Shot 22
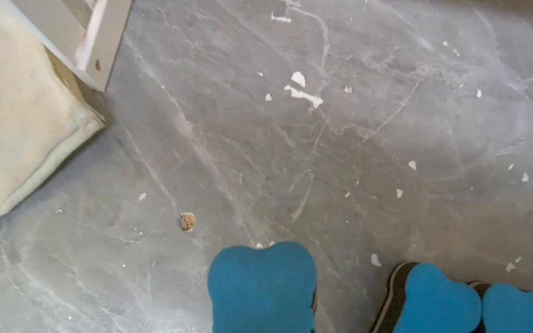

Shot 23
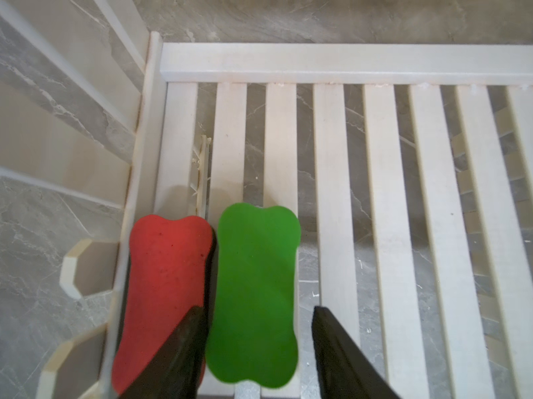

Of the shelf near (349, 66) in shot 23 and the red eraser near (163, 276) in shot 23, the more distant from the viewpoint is the shelf.
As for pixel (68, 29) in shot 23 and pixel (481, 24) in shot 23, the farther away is pixel (481, 24) in shot 23.
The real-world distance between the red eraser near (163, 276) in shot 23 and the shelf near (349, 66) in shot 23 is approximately 15.3 centimeters.
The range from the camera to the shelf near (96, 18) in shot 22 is 16.5 centimeters.
